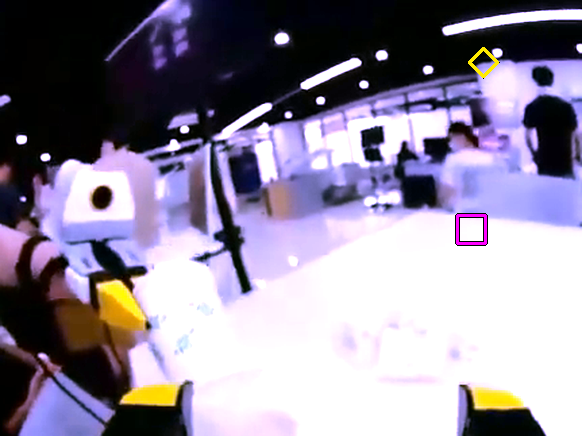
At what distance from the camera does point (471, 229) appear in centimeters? 83.7
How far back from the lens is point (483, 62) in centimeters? 366.0
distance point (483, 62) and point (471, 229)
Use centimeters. 481.8
